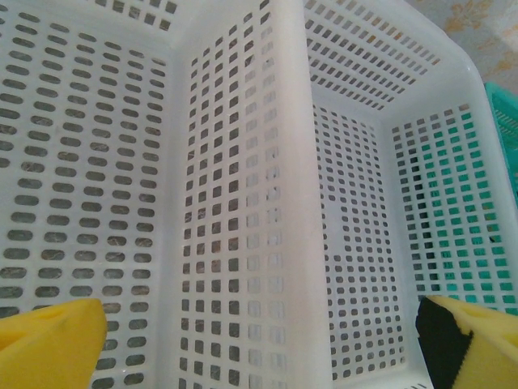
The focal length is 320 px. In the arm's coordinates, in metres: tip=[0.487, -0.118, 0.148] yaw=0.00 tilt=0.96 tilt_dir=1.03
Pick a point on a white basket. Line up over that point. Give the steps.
White basket: at (163, 161)
Where the gripper would land: (138, 308)
Error right in the image ≈ 0.003 m
Error up in the image ≈ 0.095 m
Image right, in the arm's axes = (cos(yaw), sin(yaw)) = (cos(0.00), sin(0.00)) = (1.000, 0.000)
Image up, in the arm's axes = (-sin(yaw), cos(yaw)) = (0.000, 1.000)
Move = error right × image right + error up × image up = 0.003 × (1.000, 0.000) + 0.095 × (0.000, 1.000) = (0.003, 0.095) m
Target = tip + move = (0.487, -0.118) + (0.003, 0.095) = (0.490, -0.023) m
Distance to move = √(0.003² + 0.095²) = 0.095 m
Already lined up (within 0.02 m)? 0.095 ≥ 0.02, so no
